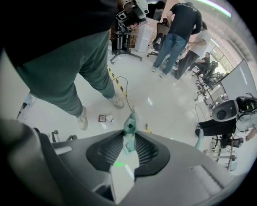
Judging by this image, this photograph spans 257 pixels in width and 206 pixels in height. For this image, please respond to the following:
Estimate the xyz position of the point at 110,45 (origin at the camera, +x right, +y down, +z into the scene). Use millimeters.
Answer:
(-650, -1868, 1575)

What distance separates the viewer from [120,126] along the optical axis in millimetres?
728

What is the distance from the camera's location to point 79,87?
849mm

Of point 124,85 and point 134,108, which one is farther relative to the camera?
point 124,85

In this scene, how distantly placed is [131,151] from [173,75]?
1922mm

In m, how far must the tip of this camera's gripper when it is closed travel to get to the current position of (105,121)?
0.715

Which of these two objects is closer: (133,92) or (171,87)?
(133,92)

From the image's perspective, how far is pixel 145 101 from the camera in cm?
91.3

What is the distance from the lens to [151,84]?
107.8 centimetres

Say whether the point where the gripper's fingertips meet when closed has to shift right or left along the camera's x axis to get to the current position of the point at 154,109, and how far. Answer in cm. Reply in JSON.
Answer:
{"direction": "right", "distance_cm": 40.3}

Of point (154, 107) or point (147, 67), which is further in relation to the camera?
point (147, 67)

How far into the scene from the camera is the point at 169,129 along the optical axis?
0.794 metres

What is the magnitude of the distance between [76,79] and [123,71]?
91.8cm

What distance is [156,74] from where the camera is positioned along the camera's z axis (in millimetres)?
1221

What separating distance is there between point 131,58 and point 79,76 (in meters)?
1.230

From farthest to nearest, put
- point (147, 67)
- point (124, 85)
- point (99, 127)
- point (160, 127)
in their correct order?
1. point (147, 67)
2. point (124, 85)
3. point (160, 127)
4. point (99, 127)

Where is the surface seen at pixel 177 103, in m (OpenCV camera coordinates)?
(0.937, 0.041, 1.012)

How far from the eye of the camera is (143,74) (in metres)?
1.146

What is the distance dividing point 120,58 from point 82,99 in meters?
1.231

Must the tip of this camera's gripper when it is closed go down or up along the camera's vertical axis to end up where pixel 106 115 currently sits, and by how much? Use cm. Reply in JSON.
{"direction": "down", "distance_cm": 13.2}

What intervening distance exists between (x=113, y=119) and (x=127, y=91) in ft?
1.500

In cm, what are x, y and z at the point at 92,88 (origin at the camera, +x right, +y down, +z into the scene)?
(-59.8, -21.1, 87.3)

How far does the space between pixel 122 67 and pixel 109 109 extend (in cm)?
88.1

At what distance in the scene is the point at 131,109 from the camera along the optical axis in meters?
0.832

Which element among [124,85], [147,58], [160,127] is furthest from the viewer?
[147,58]

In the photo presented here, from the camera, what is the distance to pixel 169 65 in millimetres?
1079

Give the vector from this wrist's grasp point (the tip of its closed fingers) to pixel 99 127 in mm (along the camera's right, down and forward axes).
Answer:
(-376, 271, 576)
